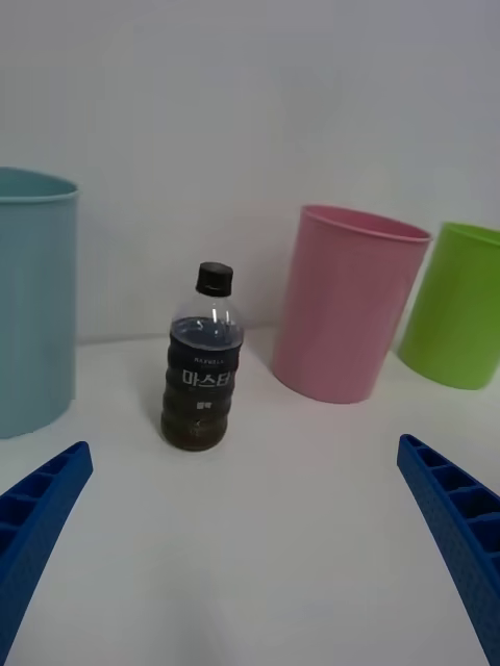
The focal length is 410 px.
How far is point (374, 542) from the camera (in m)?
0.336
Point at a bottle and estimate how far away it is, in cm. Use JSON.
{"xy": [203, 358], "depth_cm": 35.7}
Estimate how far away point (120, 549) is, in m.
0.298
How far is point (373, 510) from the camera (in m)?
0.371
